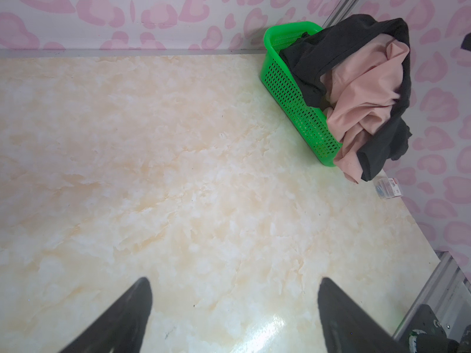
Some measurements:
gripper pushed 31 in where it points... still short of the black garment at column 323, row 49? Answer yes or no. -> No
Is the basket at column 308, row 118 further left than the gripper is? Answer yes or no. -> No
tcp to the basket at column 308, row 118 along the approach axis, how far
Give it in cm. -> Roughly 39.8 cm ahead of the tips.
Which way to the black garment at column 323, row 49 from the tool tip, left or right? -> Right, judging by the image.
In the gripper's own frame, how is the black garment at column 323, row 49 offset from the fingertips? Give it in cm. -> Move 17.3 cm right, 12.0 cm up and 36.3 cm forward.
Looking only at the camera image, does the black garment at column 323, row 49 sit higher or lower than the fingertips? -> In the camera image, the black garment at column 323, row 49 appears higher than the fingertips.
